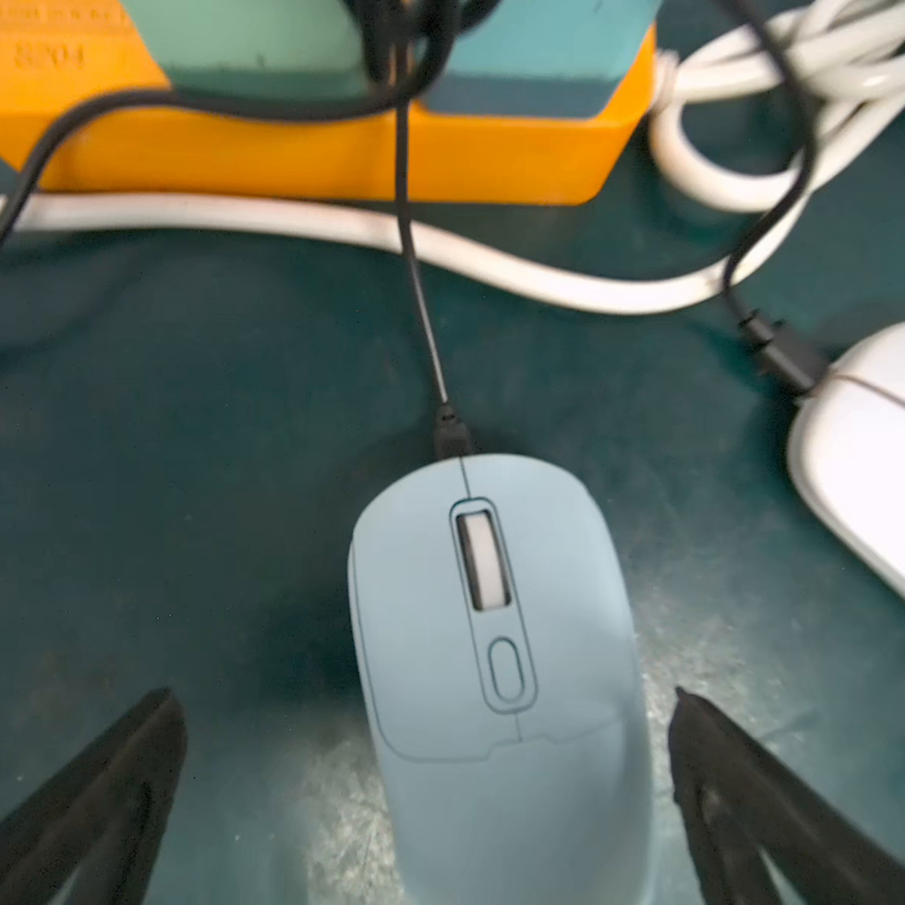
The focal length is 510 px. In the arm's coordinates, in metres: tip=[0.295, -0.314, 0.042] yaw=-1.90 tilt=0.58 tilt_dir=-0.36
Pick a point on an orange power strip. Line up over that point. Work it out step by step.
Orange power strip: pixel (332, 149)
Going straight down, the gripper lands at: (422, 725)
Error right in the picture ≈ -0.020 m
Error up in the picture ≈ 0.114 m
Picture right, in the arm's axes = (cos(yaw), sin(yaw)) = (cos(-1.90), sin(-1.90)) = (-0.323, -0.946)
Picture up, in the arm's axes = (-sin(yaw), cos(yaw)) = (0.946, -0.323)
Move = error right · picture right + error up · picture up = -0.020 · (-0.323, -0.946) + 0.114 · (0.946, -0.323) = (0.114, -0.018) m
Goal = tip + move = (0.295, -0.314) + (0.114, -0.018) = (0.409, -0.332) m
Distance to move = √(0.114² + (-0.018)²) = 0.115 m
Lined up already (within 0.02 m)? 0.115 ≥ 0.02, so no
